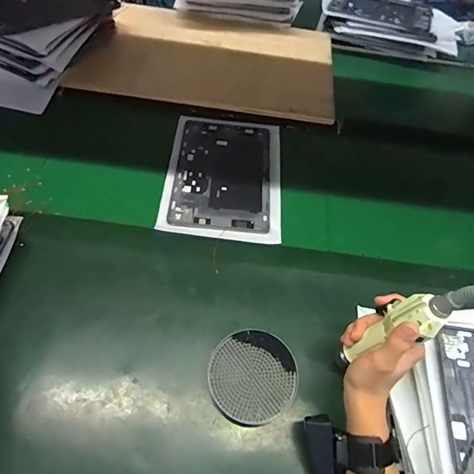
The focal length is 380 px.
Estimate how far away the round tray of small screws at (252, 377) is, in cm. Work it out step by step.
Edges: (252, 328), (252, 426)
Actual size ≈ 12.8 cm
Size in the image = 426 - 328 = 98 px
Distance = focal length · actual size / size in the image = 380 · 12.8 / 98 = 49.6 cm
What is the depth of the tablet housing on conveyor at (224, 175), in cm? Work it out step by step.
Edges: (216, 122), (216, 229)
Actual size ≈ 19.3 cm
Size in the image = 229 - 122 = 107 px
Distance = focal length · actual size / size in the image = 380 · 19.3 / 107 = 68.5 cm
